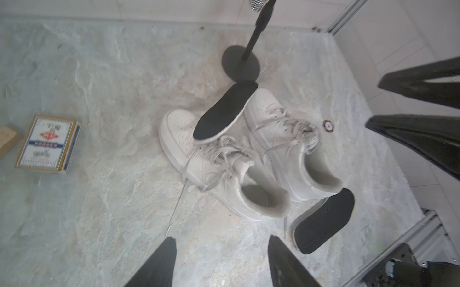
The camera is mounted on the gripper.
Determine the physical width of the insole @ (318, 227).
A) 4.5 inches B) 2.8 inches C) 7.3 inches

B)

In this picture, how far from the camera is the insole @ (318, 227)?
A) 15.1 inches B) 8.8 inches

A)

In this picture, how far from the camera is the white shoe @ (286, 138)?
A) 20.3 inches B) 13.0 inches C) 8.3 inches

B)

